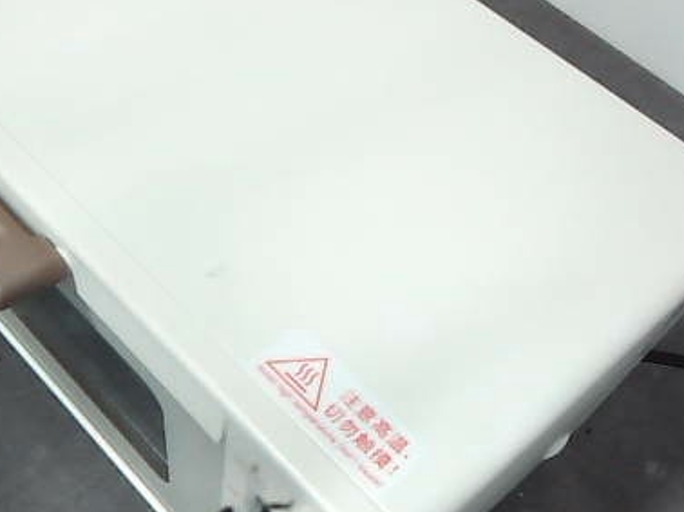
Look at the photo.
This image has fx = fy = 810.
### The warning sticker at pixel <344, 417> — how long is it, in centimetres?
5.3

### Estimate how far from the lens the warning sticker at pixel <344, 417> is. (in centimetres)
23.0

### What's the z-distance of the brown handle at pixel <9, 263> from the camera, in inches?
10.4

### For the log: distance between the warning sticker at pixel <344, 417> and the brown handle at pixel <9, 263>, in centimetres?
11.9

